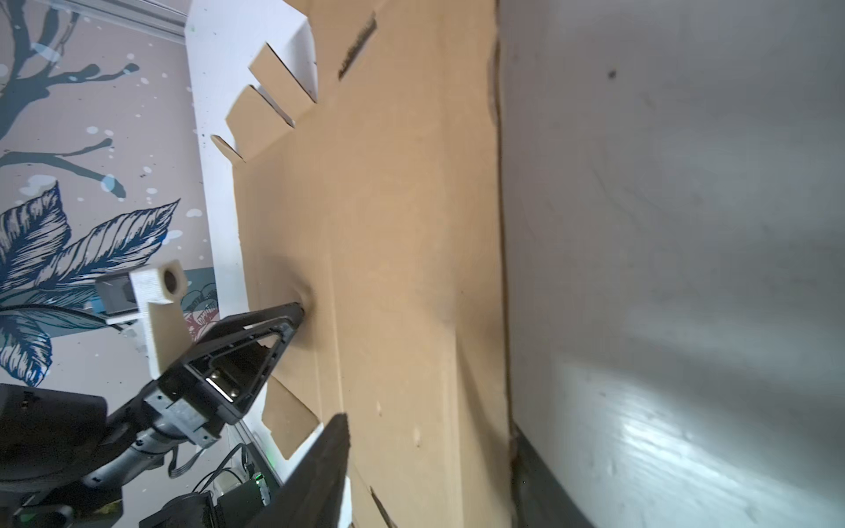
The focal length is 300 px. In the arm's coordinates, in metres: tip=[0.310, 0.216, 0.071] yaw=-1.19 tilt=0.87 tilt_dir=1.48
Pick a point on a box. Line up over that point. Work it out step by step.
Box: pixel (368, 171)
Spot straight below the gripper: (513, 365)
Error right in the image ~ -0.093 m
Error up in the image ~ 0.090 m
Image right, in the arm's axes = (cos(yaw), sin(yaw)) = (cos(-1.19), sin(-1.19)) = (0.372, -0.928)
Image up, in the arm's axes = (-sin(yaw), cos(yaw)) = (0.928, 0.372)
Move = error right * image right + error up * image up = -0.093 * (0.372, -0.928) + 0.090 * (0.928, 0.372) = (0.049, 0.120) m
New position = tip + move = (0.310, 0.216) + (0.049, 0.120) = (0.359, 0.336) m
Distance to move = sqrt(0.049**2 + 0.120**2) = 0.130 m
Lined up before moving (within 0.02 m)? 0.130 >= 0.02, so no
